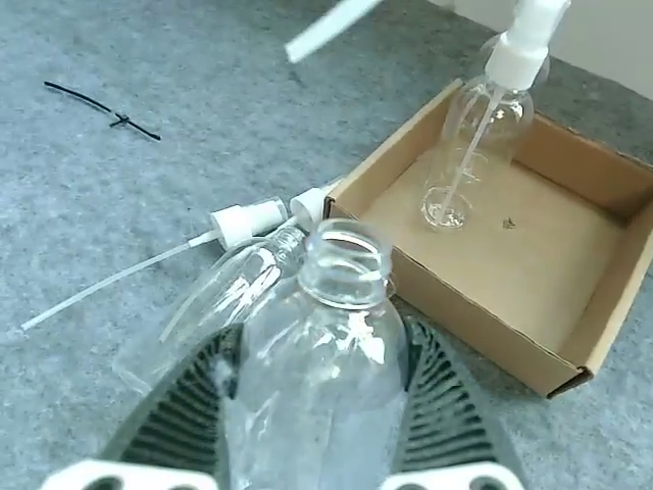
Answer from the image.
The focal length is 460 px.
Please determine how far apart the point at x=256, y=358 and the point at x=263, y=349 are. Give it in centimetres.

Straight line: 0.3 cm.

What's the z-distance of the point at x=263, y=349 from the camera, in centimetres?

About 11.0 cm.

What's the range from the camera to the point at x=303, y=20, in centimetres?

Estimated at 42.2 cm.

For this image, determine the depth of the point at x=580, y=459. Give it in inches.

Roughly 8.6 in.

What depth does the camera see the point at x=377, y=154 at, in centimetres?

Estimated at 26.9 cm.

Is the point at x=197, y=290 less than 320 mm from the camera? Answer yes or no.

yes

